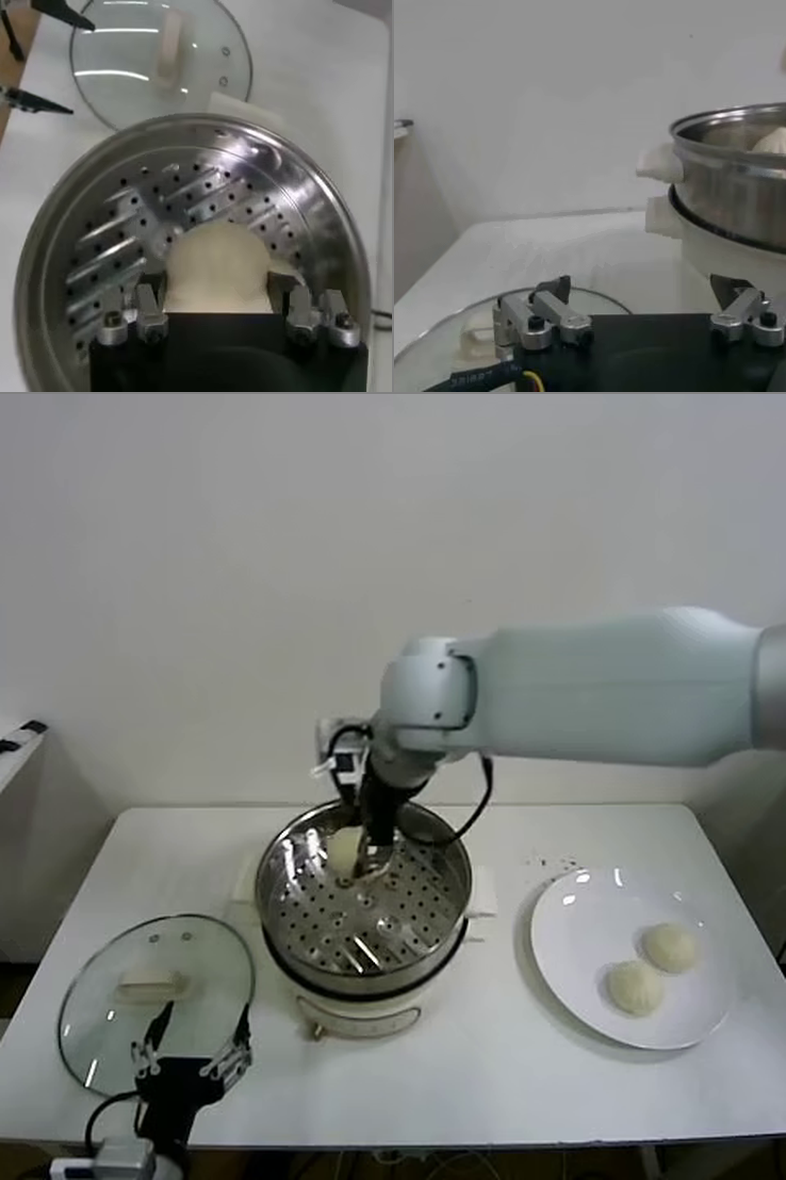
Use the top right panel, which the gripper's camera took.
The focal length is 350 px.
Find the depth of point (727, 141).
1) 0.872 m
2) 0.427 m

2)

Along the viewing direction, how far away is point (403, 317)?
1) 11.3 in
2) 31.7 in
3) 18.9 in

3)

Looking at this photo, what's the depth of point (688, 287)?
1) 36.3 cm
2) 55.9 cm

1)

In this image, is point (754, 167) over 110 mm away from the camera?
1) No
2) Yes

2)

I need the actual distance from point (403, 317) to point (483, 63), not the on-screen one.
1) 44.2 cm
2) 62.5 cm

1)

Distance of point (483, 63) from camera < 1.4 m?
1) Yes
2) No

1)

